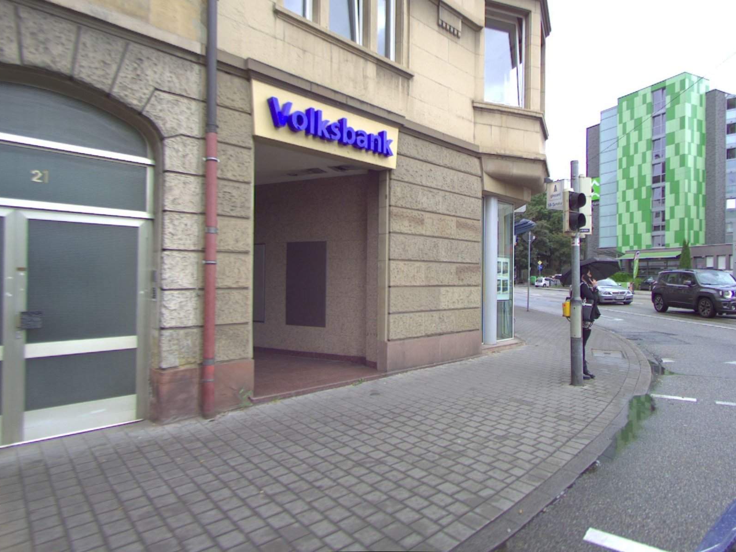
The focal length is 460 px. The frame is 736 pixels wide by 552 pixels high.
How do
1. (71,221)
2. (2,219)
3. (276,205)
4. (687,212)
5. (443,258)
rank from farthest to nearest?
1. (687,212)
2. (276,205)
3. (443,258)
4. (71,221)
5. (2,219)

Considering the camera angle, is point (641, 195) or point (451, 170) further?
point (641, 195)

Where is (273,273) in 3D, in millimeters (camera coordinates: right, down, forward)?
(-1709, -41, 8308)

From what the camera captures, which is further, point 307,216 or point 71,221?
point 307,216

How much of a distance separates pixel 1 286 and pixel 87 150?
55.2 inches

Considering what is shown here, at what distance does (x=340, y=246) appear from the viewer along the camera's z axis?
765 centimetres

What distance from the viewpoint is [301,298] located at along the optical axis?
800 centimetres

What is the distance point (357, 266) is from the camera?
7479 mm

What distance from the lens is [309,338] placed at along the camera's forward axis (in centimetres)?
793

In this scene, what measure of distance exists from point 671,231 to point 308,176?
5295 centimetres

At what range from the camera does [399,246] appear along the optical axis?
6.87 meters

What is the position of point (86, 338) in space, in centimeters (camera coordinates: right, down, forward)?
(-272, 58, 452)

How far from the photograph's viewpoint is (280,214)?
8.23 m

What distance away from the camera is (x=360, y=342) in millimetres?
7455

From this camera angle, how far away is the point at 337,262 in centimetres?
768

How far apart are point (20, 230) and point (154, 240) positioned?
109cm

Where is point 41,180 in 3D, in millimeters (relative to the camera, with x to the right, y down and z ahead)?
(-2961, -833, 4248)

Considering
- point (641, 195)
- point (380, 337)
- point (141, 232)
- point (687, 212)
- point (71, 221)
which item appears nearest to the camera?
point (71, 221)

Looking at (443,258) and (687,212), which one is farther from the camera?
(687,212)

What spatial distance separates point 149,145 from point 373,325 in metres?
3.82

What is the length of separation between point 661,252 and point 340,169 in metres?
49.4

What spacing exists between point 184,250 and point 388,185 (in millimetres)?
3150

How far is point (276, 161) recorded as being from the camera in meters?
6.89
